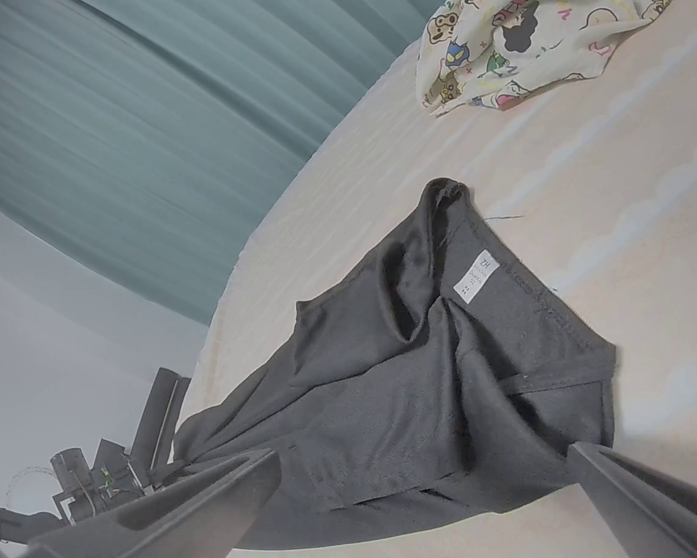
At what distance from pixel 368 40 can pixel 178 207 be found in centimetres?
144.2

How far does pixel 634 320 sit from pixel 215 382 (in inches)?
29.49

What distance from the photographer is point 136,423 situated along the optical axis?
6.174ft

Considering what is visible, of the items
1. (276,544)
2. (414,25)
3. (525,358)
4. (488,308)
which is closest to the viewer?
(525,358)

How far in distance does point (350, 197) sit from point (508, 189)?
327 mm

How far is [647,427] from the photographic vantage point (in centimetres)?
7.2

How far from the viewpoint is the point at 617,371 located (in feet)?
0.30

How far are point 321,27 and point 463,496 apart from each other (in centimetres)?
169.2

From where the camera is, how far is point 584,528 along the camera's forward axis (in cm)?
7.2

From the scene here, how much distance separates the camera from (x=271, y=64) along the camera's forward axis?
1.37 metres

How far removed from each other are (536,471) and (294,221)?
0.77 metres

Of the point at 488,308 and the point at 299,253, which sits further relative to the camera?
the point at 299,253

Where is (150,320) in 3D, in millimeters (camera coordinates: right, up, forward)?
(-1574, -302, 2356)

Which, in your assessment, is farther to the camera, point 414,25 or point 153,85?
point 153,85

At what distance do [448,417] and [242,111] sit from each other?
176.6 centimetres

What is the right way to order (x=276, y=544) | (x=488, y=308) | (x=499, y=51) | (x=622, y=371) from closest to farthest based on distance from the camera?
(x=622, y=371)
(x=488, y=308)
(x=276, y=544)
(x=499, y=51)

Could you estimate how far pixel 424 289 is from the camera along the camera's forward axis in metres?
0.21

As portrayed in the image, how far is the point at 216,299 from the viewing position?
95.91 inches

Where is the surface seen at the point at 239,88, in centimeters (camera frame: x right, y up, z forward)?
(-56.7, 93.2, 144.4)

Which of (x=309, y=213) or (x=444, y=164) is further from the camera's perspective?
(x=309, y=213)

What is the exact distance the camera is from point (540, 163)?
184 millimetres

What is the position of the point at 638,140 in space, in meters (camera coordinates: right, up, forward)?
(0.158, 0.083, 0.123)

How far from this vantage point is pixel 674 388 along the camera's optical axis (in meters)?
0.07
